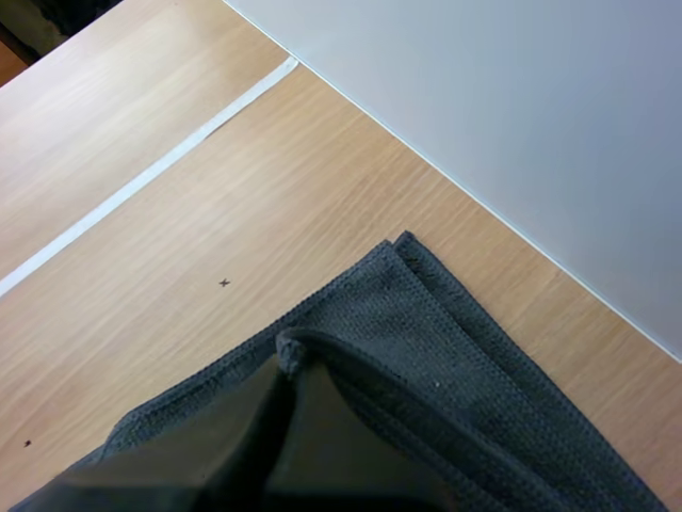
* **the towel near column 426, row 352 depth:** 16.0 cm
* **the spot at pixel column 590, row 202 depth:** 12.3 cm
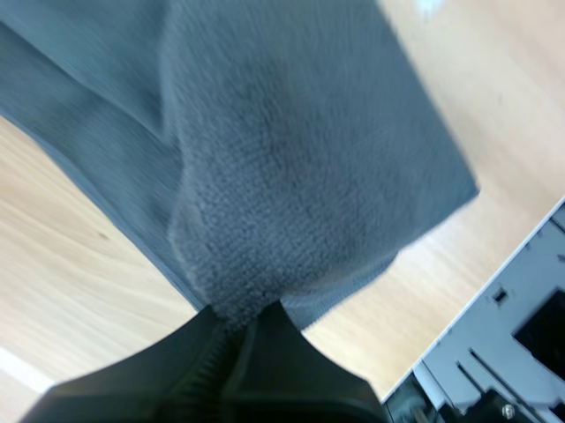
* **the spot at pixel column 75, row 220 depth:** 22.2 cm
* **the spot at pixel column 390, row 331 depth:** 23.2 cm
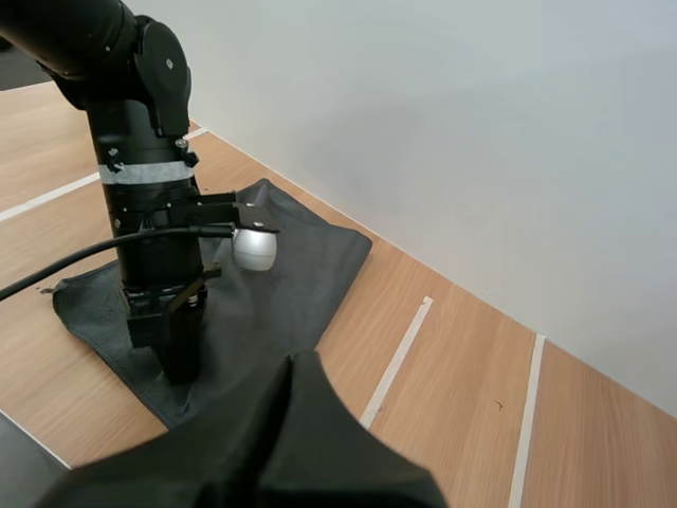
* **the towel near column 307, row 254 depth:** 54.1 cm
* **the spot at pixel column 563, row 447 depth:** 46.2 cm
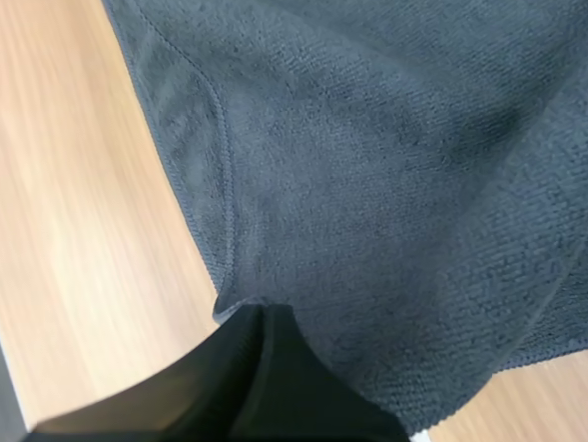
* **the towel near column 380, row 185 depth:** 17.7 cm
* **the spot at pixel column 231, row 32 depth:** 19.0 cm
